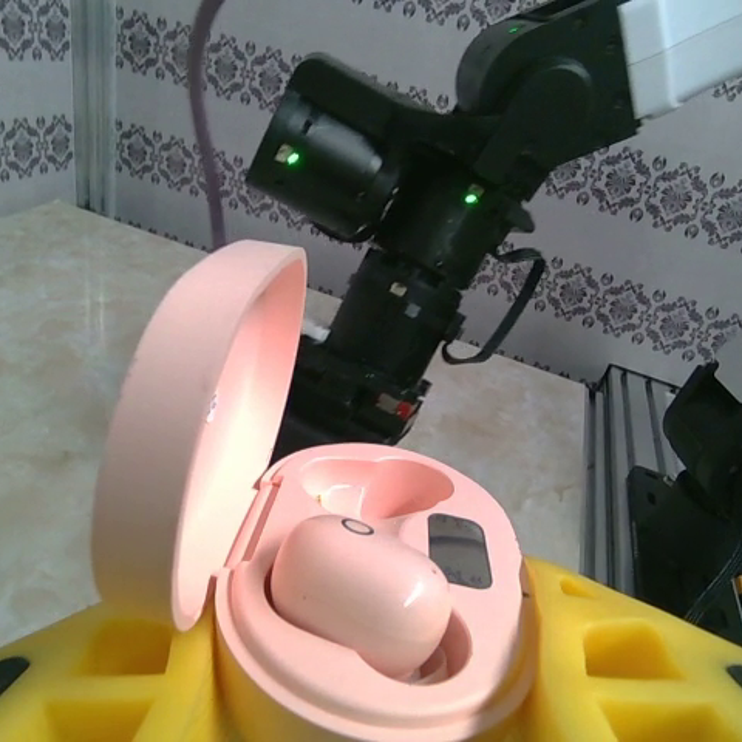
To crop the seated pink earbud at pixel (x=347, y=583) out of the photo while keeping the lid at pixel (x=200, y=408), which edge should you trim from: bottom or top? bottom
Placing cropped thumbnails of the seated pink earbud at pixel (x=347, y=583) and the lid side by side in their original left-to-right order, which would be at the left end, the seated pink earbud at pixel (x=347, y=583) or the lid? the lid
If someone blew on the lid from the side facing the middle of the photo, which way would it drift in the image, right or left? left
